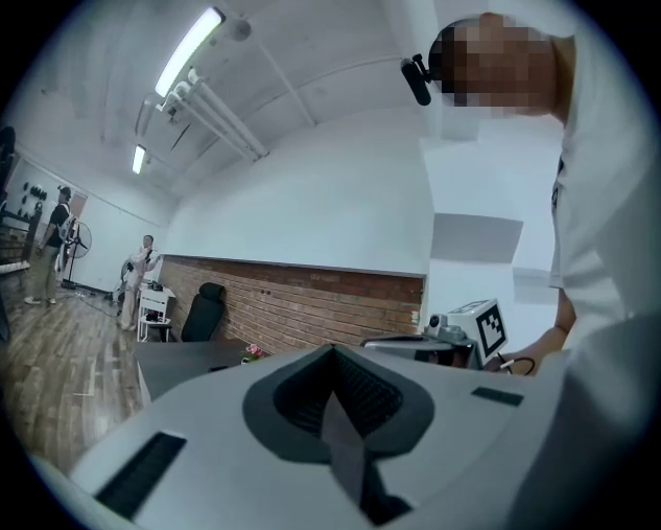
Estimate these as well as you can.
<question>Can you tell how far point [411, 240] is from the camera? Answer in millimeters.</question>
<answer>767 mm</answer>
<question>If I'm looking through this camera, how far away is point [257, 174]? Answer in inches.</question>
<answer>62.3 in</answer>
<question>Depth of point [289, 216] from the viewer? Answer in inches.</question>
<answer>45.1 in</answer>
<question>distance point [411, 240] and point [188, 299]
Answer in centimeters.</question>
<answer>276.8 cm</answer>
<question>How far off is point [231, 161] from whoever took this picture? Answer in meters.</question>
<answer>2.122 m</answer>
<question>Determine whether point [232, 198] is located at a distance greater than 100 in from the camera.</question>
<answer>nope</answer>
